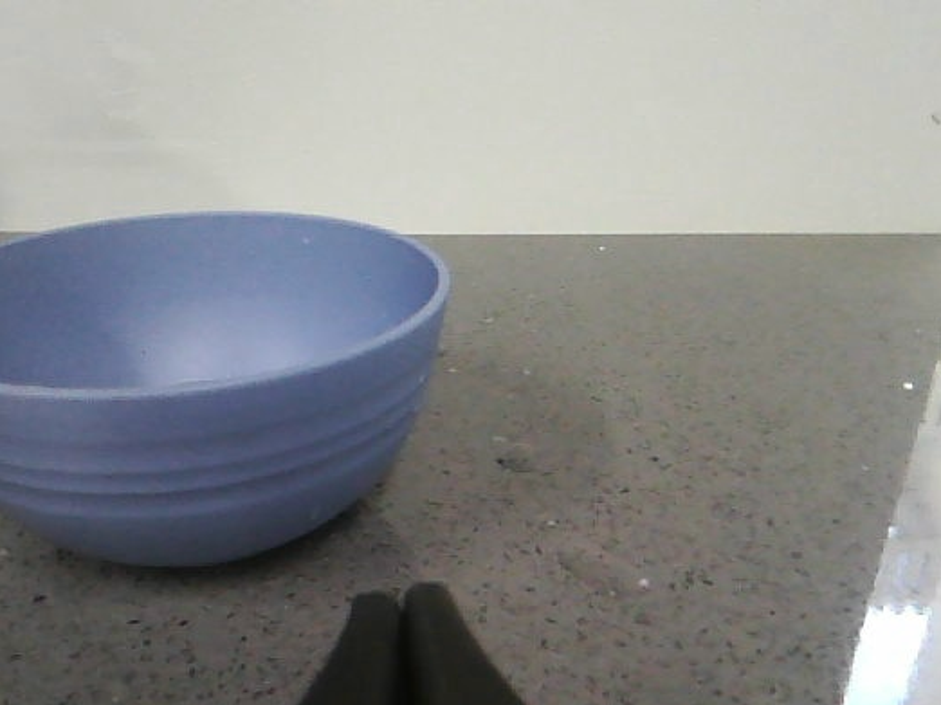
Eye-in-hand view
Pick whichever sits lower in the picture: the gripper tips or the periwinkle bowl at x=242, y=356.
the gripper tips
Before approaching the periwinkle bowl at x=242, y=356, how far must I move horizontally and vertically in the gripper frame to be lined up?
left 5.7 centimetres, then down 2.2 centimetres
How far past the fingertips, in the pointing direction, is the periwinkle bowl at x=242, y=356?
approx. 20.9 centimetres
